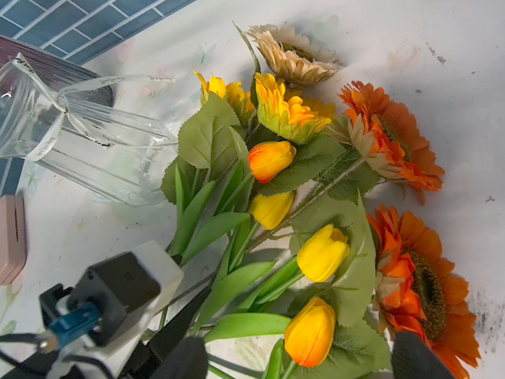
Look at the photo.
Measured from the fingertips, the orange tulip near [273, 155] is 186 mm away.
Relative to the end effector, the tulip stem near [323, 191] falls on the right.
